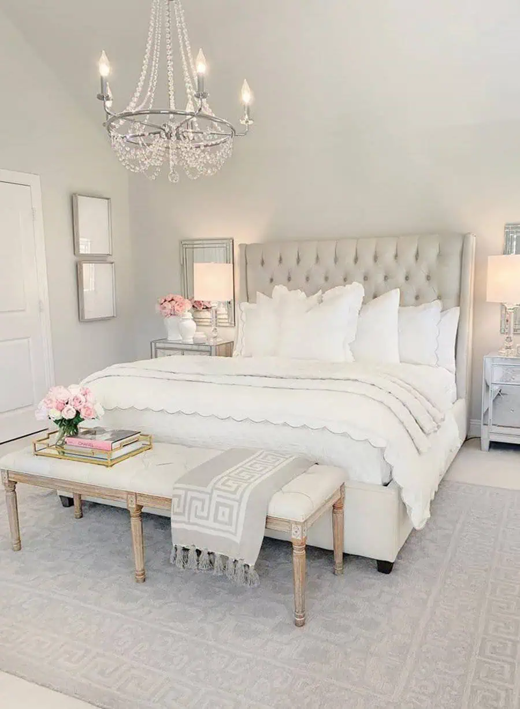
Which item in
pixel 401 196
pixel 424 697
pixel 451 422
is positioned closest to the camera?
pixel 424 697

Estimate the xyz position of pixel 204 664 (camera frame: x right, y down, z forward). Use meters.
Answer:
(-0.19, 1.07, 2.06)

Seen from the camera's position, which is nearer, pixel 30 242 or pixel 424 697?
pixel 424 697

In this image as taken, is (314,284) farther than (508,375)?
Yes

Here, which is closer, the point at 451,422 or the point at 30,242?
the point at 451,422

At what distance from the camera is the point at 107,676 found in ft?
6.59

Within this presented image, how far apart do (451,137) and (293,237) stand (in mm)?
1541

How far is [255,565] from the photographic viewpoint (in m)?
2.73

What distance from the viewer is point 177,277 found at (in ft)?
19.8

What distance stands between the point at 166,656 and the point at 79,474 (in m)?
0.91

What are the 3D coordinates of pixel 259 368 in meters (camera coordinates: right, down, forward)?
(-0.01, 0.08, 3.63)

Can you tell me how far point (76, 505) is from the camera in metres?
3.31

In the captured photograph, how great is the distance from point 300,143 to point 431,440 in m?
3.07

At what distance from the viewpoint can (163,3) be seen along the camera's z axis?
4117 mm

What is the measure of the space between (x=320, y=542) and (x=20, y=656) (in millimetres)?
1311

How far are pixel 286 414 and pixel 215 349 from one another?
2545mm

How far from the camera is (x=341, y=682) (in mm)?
1952

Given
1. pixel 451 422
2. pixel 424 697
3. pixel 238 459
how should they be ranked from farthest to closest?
pixel 451 422 > pixel 238 459 > pixel 424 697

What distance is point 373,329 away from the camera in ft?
14.1

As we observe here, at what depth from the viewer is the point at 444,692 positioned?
1896 millimetres

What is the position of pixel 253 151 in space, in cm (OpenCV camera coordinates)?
(-5, -184, 541)

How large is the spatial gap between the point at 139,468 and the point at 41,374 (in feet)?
9.92

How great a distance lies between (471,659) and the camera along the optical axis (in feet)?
6.75
